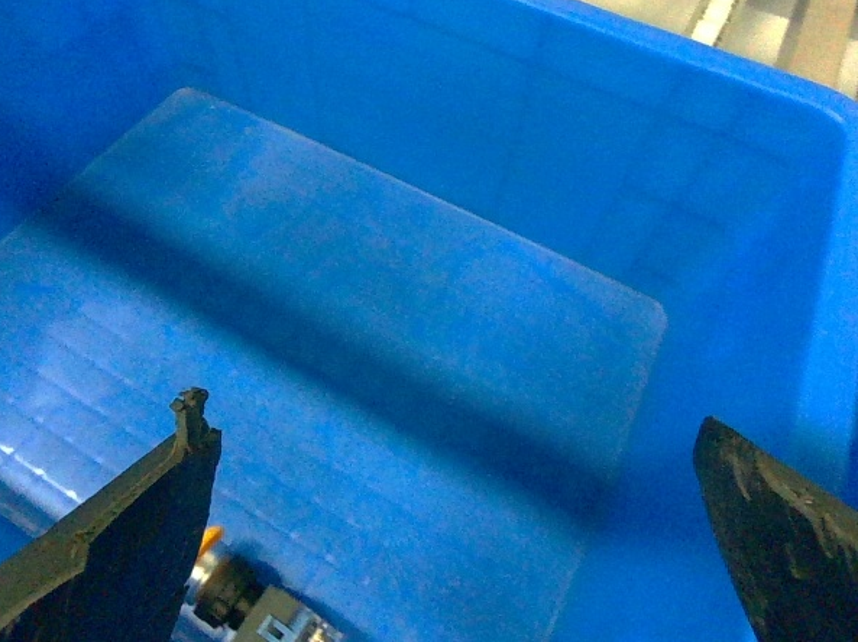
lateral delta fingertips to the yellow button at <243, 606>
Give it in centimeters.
Left: 7.9 cm

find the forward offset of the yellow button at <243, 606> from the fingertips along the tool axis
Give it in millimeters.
73 mm

